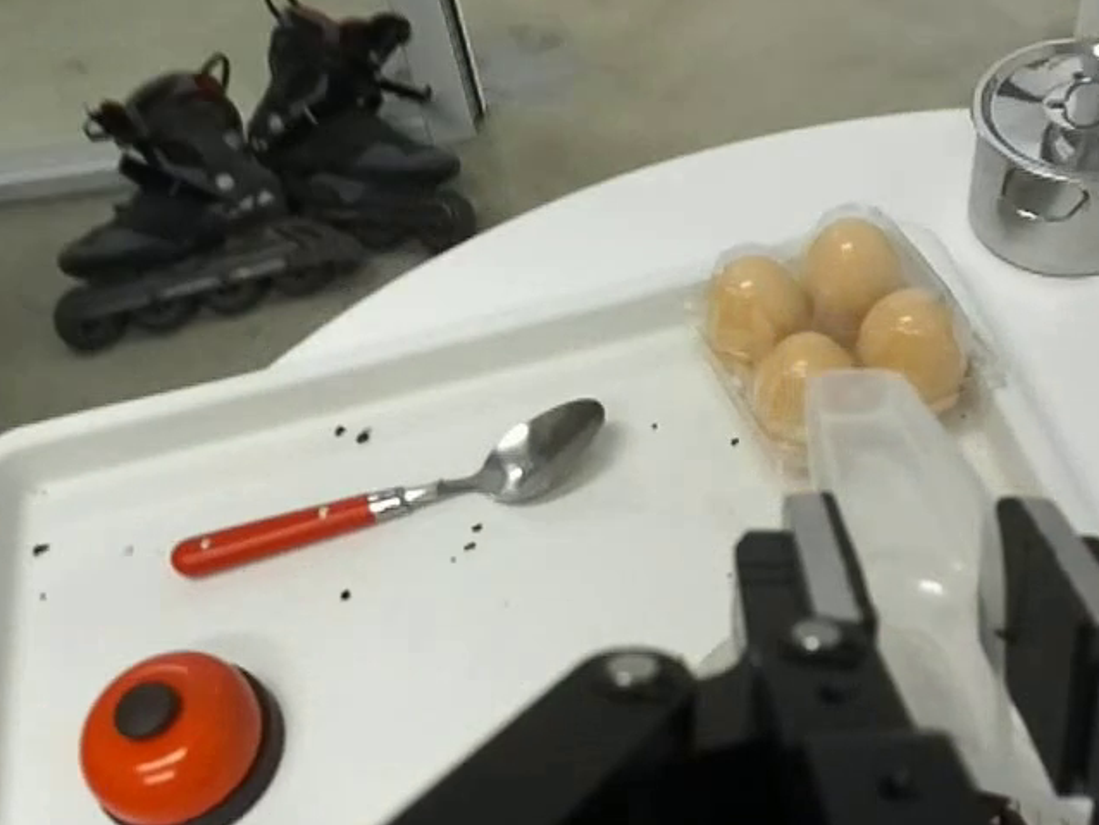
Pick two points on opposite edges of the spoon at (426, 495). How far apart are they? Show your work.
Actual size: about 17.7 cm
Edge pixels: (196, 578), (593, 436)
Size in the image = sqrt((593 - 196)^2 + (578 - 436)^2) = 422 px
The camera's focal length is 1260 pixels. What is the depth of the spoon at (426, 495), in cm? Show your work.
Depth = focal length * actual size / size in the image = 1260 * 17.7 / 422 = 52.8 cm
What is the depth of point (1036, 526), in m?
0.16
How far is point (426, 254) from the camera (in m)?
1.74
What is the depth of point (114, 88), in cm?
195.5
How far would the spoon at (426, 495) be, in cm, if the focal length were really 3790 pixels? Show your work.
Depth = focal length * actual size / size in the image = 3790 * 17.7 / 422 = 159.0 cm
